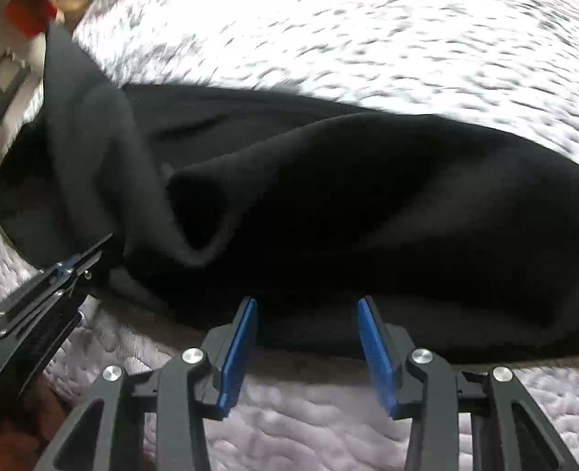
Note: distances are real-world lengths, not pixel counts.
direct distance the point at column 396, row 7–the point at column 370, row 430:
35.4 centimetres.
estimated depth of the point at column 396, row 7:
19.7 centimetres.
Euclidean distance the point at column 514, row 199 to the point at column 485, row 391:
11.1 centimetres.
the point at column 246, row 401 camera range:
14.8 centimetres.
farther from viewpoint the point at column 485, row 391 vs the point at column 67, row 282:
The point at column 67, row 282.
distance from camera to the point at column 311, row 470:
12.8 centimetres.
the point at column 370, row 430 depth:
13.0 centimetres.
